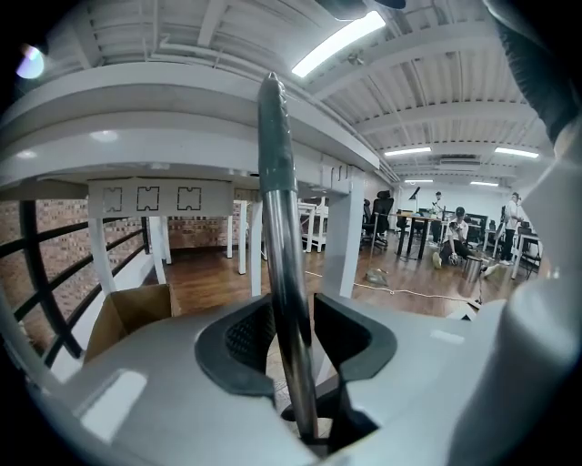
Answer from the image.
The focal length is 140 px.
Is the point at (329, 289) in excess of 0.6 meters from the lens? True or false?
Answer:
False
Is the broom handle located at (277, 227) in excess of 0.04 meters from the lens? True or false?
Answer:
True
Is the point at (254, 124) in excess of 0.057 meters from the lens? True or false?
Answer:
True
Is the point at (200, 239) in excess of 1 meter from the lens? True or false?
Answer:
True
Is the point at (341, 160) in excess of 0.1 meters from the lens? True or false?
Answer:
True
